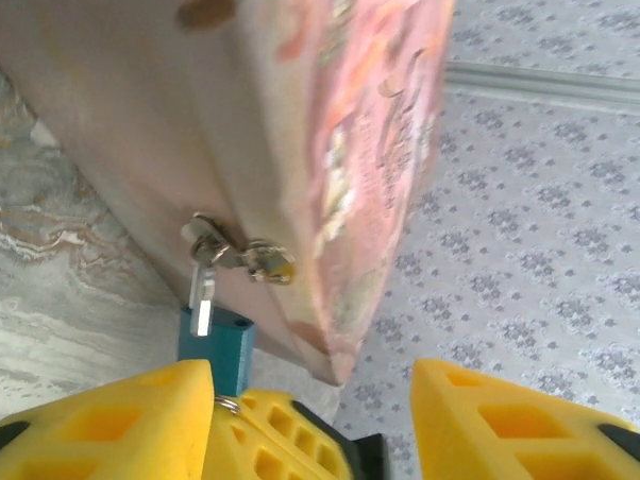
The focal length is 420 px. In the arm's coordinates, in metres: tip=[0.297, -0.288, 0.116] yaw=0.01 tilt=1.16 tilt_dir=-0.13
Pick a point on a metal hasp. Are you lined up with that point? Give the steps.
Metal hasp: at (268, 261)
Where the gripper would land if lowered straight down: (14, 267)
Offset right in the image ≈ 0.024 m
Offset up in the image ≈ 0.010 m
Image right, in the arm's axes = (cos(yaw), sin(yaw)) = (cos(0.01), sin(0.01)) = (1.000, 0.010)
Image up, in the arm's axes = (-sin(yaw), cos(yaw)) = (-0.010, 1.000)
Move = offset right × image right + offset up × image up = 0.024 × (1.000, 0.010) + 0.010 × (-0.010, 1.000) = (0.024, 0.010) m
Goal = tip + move = (0.297, -0.288) + (0.024, 0.010) = (0.321, -0.278) m
Length of the move = √(0.024² + 0.010²) = 0.026 m
Lined up (within 0.02 m)? 0.026 ≥ 0.02, so no
